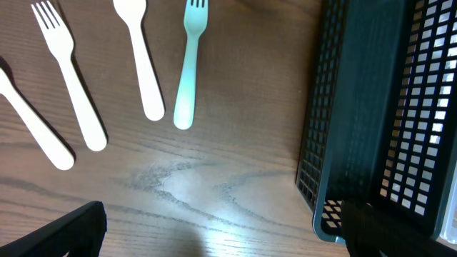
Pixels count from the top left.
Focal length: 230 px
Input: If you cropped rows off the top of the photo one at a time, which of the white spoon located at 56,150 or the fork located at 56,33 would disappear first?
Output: the fork
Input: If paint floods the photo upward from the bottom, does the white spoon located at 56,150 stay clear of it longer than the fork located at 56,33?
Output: no
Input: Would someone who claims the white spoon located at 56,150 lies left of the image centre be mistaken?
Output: no
